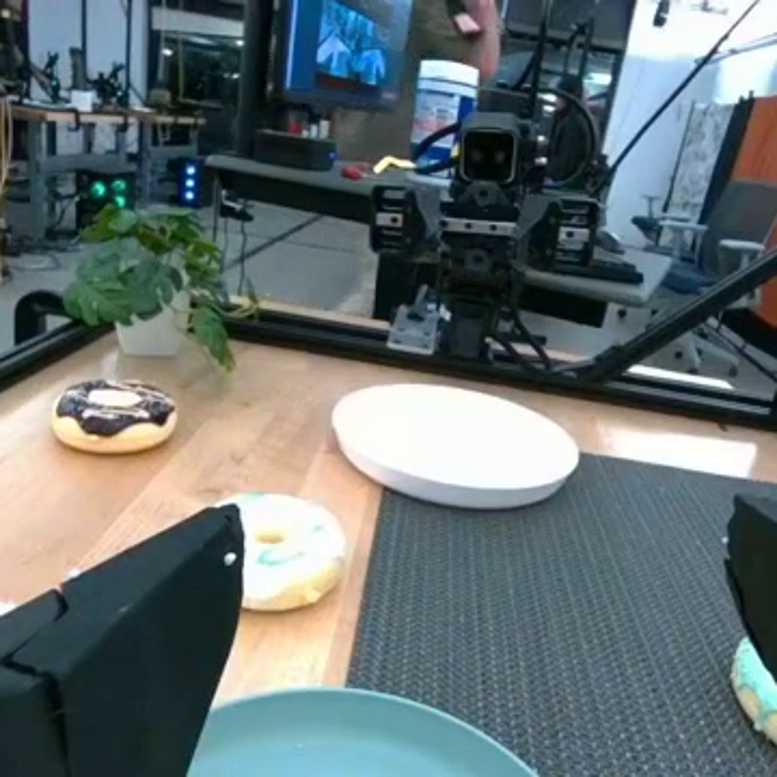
I'm teleoperating. How do I nudge the gripper in its own frame to get to the teal plate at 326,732 in cm? Count right and down and forward as positive.
[-4.6, +16.8, +12.0]
The gripper tips — how far from the white donut at 296,547 in cm?
28.7
